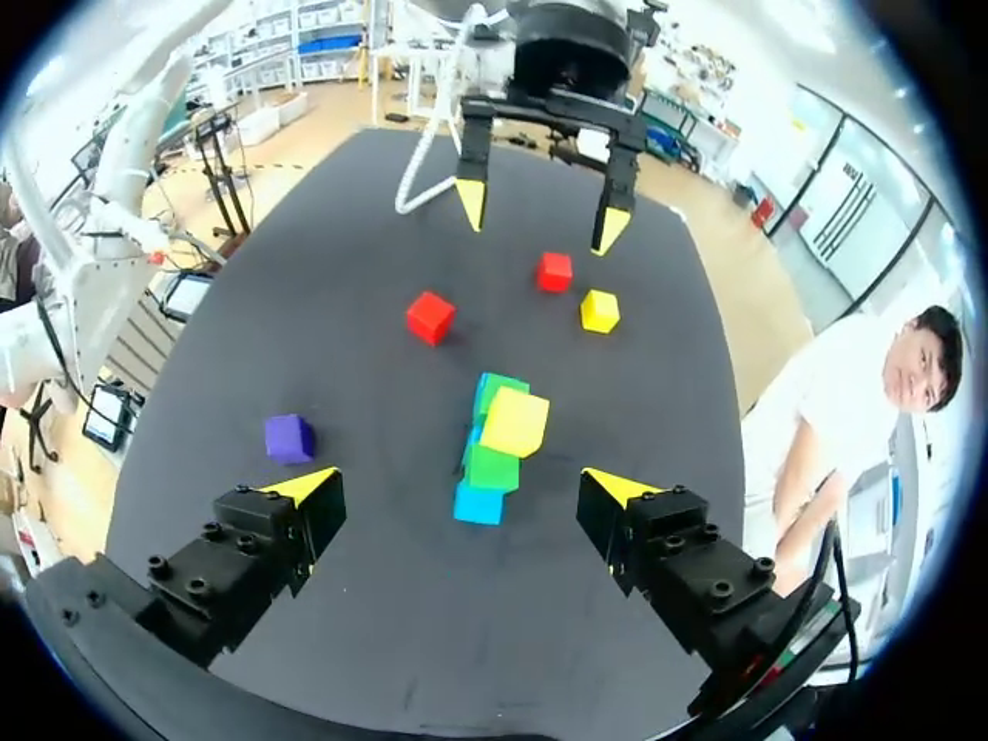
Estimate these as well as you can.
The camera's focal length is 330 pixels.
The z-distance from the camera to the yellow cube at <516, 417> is 18.0 cm.
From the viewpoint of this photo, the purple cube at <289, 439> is 20.5 cm away.
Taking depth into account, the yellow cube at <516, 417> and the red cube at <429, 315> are 13.4 cm apart.
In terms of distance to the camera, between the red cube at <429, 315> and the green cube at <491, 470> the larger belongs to the red cube.
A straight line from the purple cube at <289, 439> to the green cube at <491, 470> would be 14.5 cm long.
